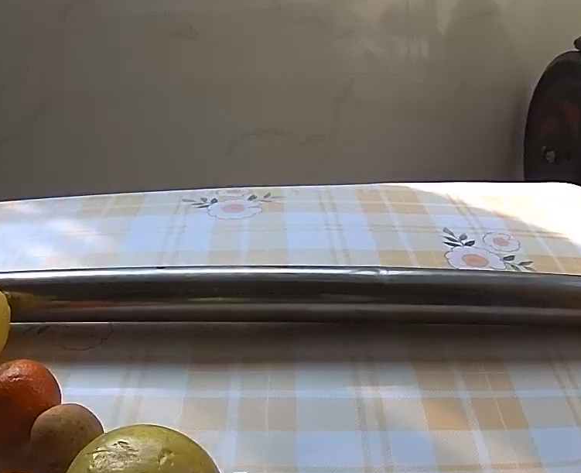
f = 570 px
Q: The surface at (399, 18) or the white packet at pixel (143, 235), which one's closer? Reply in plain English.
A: I don't see a white packet.
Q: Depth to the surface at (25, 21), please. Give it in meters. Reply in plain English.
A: The surface at (25, 21) sits 1.26 meters from the camera.
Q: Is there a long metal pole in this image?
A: yes
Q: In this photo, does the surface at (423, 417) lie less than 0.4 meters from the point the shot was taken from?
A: yes
